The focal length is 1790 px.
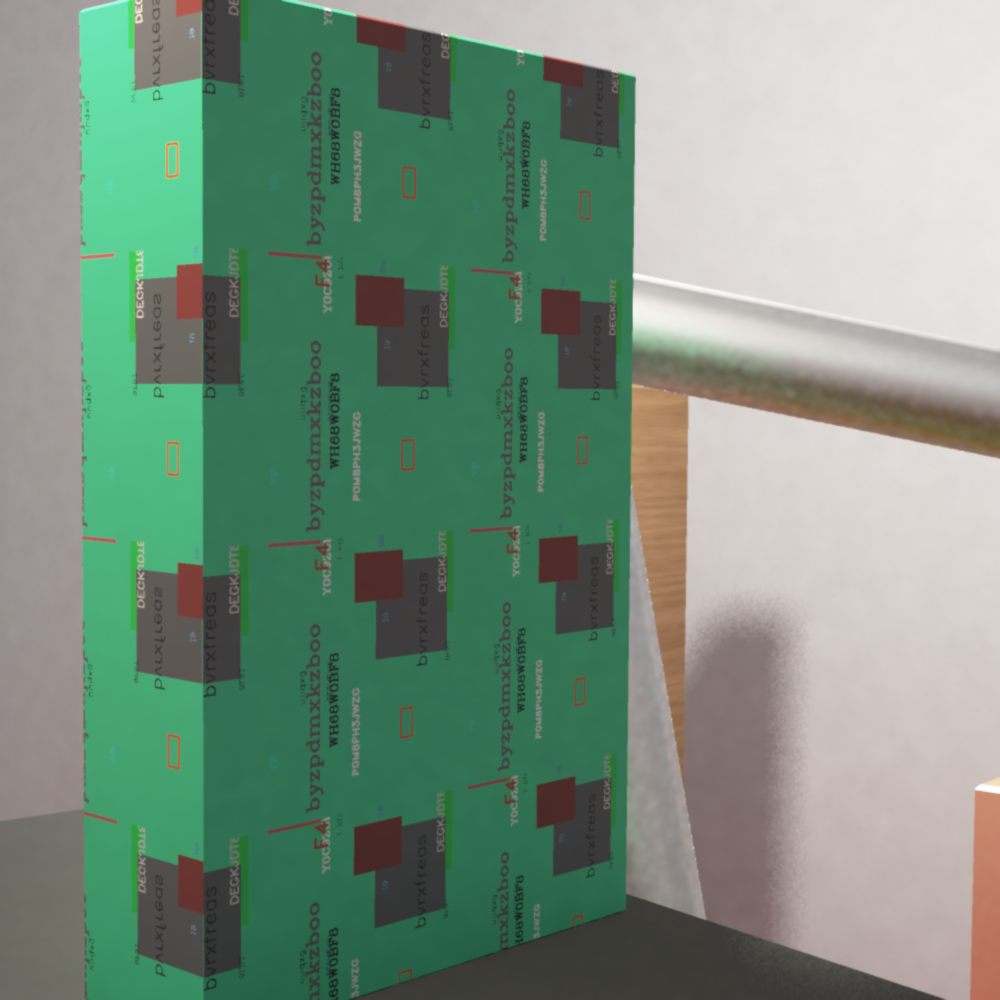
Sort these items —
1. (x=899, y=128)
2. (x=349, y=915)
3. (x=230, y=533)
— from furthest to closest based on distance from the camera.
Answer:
(x=899, y=128), (x=349, y=915), (x=230, y=533)

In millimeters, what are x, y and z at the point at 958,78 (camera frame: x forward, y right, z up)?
(3000, 766, 705)

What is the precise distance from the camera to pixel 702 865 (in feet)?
11.04

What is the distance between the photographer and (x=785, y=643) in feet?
10.63

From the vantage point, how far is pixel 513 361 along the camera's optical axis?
584mm

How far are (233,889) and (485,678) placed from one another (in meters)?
0.11

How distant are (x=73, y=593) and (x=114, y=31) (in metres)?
4.04

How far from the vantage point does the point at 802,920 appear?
10.636ft

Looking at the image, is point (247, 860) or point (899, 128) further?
point (899, 128)

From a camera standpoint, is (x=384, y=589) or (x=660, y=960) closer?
(x=384, y=589)

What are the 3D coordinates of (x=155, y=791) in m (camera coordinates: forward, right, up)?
(0.514, -0.099, -0.083)

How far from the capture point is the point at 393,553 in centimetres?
54.8

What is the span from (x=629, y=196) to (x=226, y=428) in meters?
0.19

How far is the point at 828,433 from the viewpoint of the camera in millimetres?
3171

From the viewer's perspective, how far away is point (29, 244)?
4466mm

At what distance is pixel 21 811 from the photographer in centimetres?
457.8

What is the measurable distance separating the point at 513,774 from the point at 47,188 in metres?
4.08

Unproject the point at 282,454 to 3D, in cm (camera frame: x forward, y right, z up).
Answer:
(51.4, -6.2, 1.3)

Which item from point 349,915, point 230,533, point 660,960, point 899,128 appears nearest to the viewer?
point 230,533

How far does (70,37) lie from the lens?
434.2 cm

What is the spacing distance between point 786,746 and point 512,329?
2759 millimetres

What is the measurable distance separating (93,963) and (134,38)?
272 mm

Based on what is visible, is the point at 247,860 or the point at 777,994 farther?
the point at 777,994
